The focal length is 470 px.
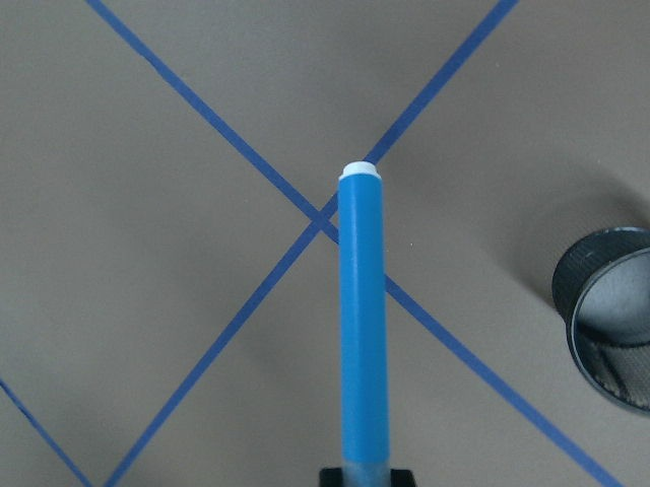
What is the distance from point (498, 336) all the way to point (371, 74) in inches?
8.48

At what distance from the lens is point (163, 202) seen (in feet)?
1.402

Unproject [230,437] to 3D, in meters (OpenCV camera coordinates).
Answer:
(-0.089, 0.183, 0.436)

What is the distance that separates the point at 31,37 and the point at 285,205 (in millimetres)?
312

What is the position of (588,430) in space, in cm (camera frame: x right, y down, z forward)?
(18.7, 13.4, 33.1)

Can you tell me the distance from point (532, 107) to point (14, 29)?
48.4cm

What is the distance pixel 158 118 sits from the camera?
41.7 cm

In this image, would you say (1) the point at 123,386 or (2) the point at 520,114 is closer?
(2) the point at 520,114

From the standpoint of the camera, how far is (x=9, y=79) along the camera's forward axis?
47.0cm

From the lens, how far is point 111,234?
45.2 centimetres

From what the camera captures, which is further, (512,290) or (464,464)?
(464,464)

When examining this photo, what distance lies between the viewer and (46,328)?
19.65 inches

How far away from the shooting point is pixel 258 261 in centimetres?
40.2

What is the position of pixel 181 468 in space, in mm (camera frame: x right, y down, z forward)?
(-142, 224, 462)

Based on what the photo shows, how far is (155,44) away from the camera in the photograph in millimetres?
408

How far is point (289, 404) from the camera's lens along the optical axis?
41.0cm

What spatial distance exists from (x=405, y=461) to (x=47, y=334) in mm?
390

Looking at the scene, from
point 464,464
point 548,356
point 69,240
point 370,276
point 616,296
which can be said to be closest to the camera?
point 370,276

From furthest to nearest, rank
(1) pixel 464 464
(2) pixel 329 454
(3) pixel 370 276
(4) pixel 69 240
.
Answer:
1. (4) pixel 69 240
2. (2) pixel 329 454
3. (1) pixel 464 464
4. (3) pixel 370 276

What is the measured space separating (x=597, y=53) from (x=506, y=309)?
0.593 feet

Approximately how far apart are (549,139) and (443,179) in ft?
0.244

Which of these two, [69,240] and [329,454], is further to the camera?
[69,240]

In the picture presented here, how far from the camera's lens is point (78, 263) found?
471 millimetres
